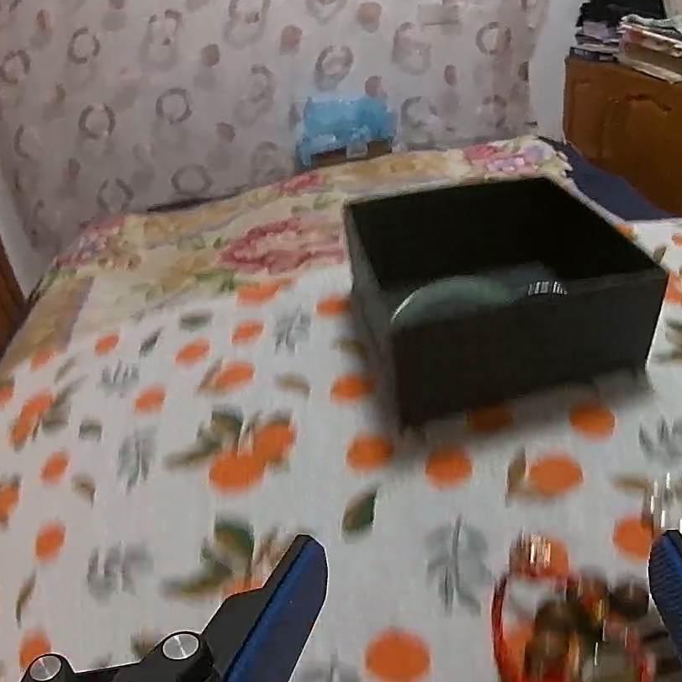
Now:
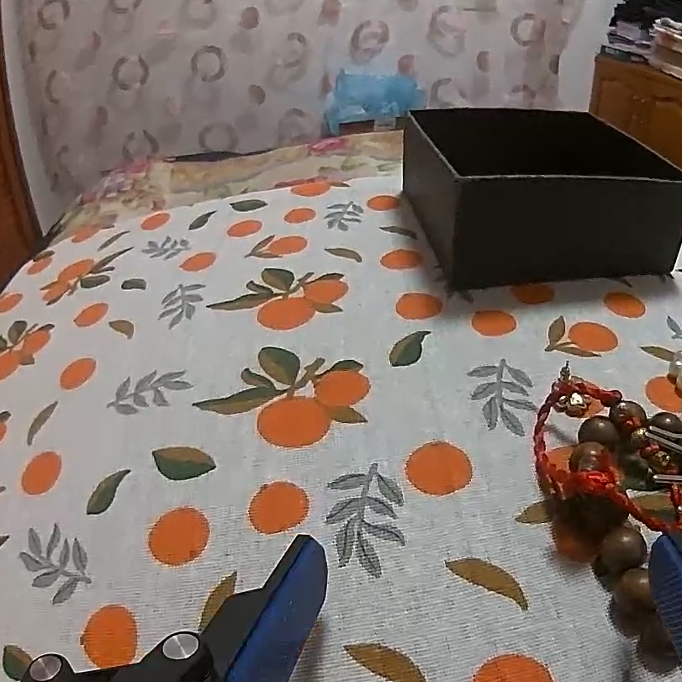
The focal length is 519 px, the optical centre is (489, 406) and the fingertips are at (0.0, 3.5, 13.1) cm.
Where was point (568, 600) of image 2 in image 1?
out of view
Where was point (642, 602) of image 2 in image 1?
out of view
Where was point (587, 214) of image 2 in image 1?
[542, 333]
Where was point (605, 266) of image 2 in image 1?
[570, 372]
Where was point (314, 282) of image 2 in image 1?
[264, 427]
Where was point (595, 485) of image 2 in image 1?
out of view
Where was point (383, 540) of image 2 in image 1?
out of view
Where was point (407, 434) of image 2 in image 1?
[364, 617]
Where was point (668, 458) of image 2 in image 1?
[631, 635]
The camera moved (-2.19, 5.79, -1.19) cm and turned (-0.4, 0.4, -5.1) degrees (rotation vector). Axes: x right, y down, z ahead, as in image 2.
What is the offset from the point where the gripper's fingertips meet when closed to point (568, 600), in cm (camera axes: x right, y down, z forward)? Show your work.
Match in image 1: out of view, so can't triangulate
Depth by eye ≈ 13.6 cm
Right of the camera ≈ 2.2 cm
Down from the camera ≈ 5.4 cm
From the fingertips = (right, down, depth) − fingertips = (2.2, 5.4, 13.6) − (0.0, 3.5, 13.1) = (2.2, 1.9, 0.5) cm
If I closed now, would that point be between the fingertips? no
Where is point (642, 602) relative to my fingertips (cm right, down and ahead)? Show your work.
Match in image 1: out of view, so can't triangulate
Depth by eye ≈ 12.8 cm
Right of the camera ≈ 4.1 cm
Down from the camera ≈ 5.3 cm
From the fingertips = (right, down, depth) − fingertips = (4.1, 5.3, 12.8) − (0.0, 3.5, 13.1) = (4.1, 1.8, -0.3) cm
If I closed now, would that point be between the fingertips? maybe
